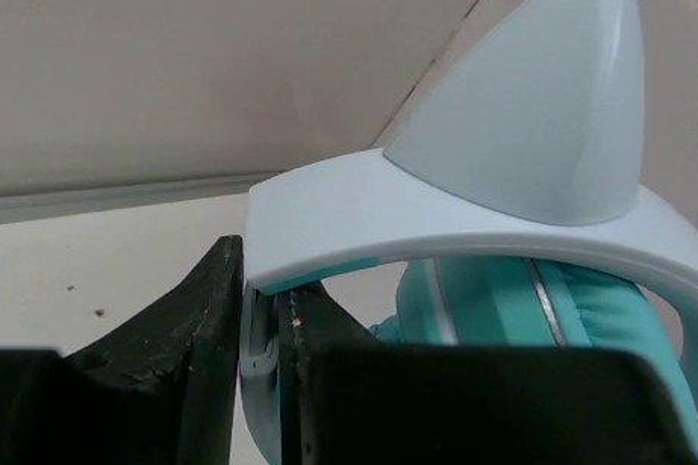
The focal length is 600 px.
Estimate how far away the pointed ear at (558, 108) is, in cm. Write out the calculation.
True size ≈ 3.9 cm
Edges: (487, 37), (636, 187)
Size in pixels = sqrt((636 - 487)^2 + (187 - 37)^2) = 211 px
Depth = focal length * true size / size in pixels = 600 * 3.9 / 211 = 11.1 cm
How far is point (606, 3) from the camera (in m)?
0.10
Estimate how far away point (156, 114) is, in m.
0.76
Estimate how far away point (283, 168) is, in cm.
101.9
